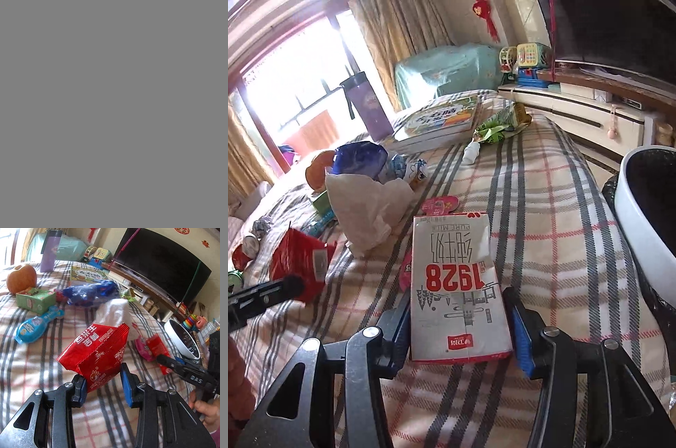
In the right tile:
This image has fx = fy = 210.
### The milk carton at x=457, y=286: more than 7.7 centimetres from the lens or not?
yes

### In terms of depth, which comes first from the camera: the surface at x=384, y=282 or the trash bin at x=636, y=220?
the trash bin at x=636, y=220

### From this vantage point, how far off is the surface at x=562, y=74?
86.3 centimetres

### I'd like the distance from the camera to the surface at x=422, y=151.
33.3 centimetres

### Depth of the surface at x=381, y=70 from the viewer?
177.7 centimetres

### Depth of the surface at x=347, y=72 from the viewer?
271.3 centimetres

